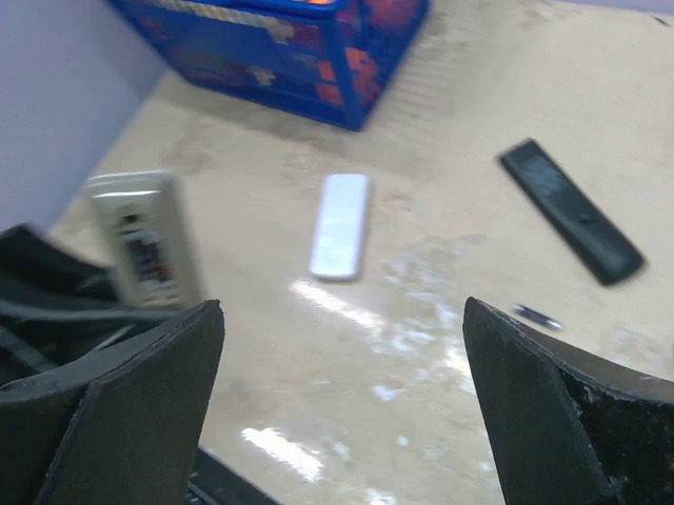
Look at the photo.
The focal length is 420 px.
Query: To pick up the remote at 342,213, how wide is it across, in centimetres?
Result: I'd put it at 5.5 cm.
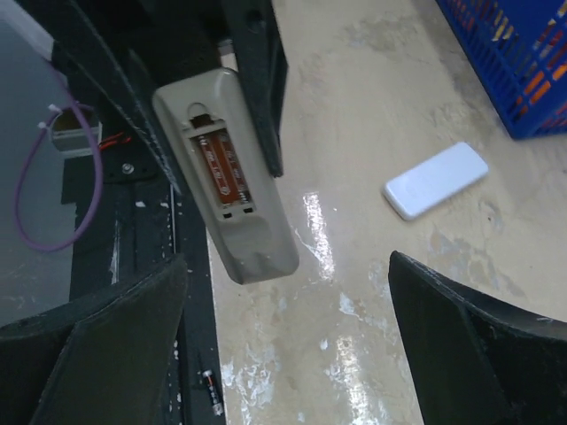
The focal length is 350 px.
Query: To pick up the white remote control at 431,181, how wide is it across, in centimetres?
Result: I'd put it at 5.4 cm.
